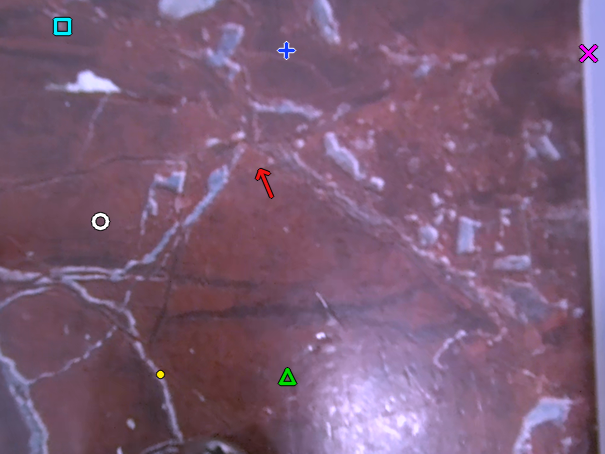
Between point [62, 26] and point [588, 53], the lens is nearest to point [62, 26].
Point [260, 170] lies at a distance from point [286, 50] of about 2.4 cm.
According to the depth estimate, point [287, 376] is 9.5 cm from the camera.
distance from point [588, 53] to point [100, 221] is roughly 10.5 cm
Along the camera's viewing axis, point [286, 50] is 9.2 cm out.
